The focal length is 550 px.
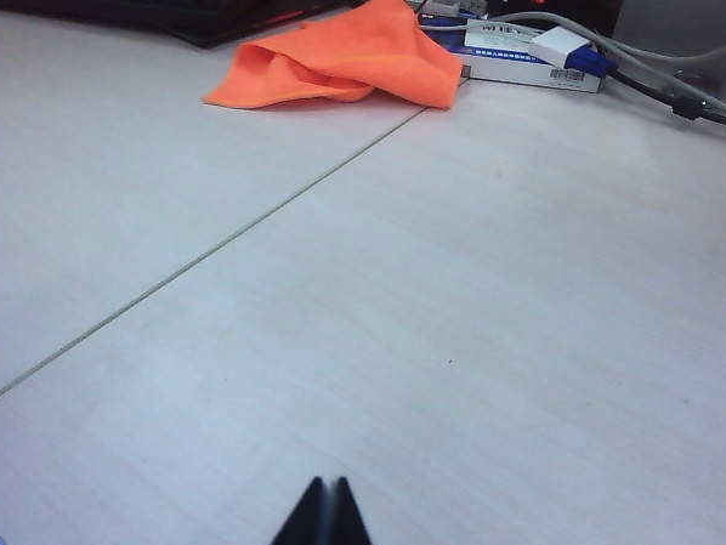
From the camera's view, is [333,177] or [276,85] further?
[276,85]

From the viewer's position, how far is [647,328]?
1.022ft

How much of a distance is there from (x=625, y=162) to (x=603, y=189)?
2.00 inches

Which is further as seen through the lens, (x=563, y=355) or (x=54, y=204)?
(x=54, y=204)

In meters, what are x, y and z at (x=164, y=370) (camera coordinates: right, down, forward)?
(-0.099, 0.049, 0.281)

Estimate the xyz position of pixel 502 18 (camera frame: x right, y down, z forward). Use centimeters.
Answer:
(14.8, -27.0, 58.6)

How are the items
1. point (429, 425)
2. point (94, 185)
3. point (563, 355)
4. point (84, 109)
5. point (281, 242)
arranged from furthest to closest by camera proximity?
point (84, 109) → point (94, 185) → point (281, 242) → point (563, 355) → point (429, 425)

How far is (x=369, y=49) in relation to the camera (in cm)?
49.8

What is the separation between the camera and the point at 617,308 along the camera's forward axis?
32.2cm

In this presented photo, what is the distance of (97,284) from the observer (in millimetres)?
323

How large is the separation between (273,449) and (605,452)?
15.3 centimetres

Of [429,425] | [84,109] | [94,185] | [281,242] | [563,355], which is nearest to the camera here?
[429,425]

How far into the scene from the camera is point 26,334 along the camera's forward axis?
0.295 meters

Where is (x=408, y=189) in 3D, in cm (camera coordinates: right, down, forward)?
(3.3, -6.0, 40.2)

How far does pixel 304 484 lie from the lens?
24.0 cm

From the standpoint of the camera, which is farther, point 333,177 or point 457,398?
point 333,177

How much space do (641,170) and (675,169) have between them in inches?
1.15

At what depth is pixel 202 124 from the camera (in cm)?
45.9

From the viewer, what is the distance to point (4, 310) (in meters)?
0.307

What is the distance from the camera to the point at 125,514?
230 millimetres

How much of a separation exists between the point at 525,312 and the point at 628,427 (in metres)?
0.081

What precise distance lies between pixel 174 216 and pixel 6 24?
16.02 inches

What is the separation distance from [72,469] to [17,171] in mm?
253
